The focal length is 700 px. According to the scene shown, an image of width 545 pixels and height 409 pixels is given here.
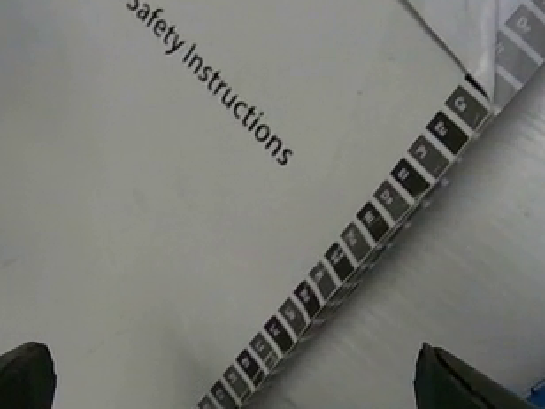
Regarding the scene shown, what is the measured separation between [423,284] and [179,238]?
0.09 metres

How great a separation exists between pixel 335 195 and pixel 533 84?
0.06 meters

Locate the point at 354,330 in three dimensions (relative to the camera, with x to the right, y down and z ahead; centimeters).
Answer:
(2.6, 4.0, 22.0)

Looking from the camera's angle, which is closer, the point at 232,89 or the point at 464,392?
the point at 464,392

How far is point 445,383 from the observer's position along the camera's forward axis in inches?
4.93

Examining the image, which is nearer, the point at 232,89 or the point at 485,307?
the point at 485,307

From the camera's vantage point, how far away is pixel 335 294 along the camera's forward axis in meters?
0.20

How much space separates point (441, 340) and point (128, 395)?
4.53 inches

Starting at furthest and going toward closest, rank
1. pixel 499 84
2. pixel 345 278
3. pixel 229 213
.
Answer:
pixel 229 213, pixel 345 278, pixel 499 84

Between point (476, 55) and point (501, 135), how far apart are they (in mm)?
39

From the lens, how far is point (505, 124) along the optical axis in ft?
0.67

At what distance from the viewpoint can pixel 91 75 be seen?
0.26m

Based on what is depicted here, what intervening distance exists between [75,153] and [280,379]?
11.2 cm

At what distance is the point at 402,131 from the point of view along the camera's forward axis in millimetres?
188

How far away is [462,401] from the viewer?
0.377ft

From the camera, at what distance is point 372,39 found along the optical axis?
0.650 feet

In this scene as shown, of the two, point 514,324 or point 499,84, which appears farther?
point 514,324

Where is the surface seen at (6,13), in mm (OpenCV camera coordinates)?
(-101, -72, 270)

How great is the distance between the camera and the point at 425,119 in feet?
0.60

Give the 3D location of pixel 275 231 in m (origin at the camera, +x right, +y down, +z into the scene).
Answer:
(0.001, 0.009, 0.214)

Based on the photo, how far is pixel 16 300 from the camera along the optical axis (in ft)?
0.89

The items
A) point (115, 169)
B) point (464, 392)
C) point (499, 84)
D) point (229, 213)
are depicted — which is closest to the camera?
point (464, 392)

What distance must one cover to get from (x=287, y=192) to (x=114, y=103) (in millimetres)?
80
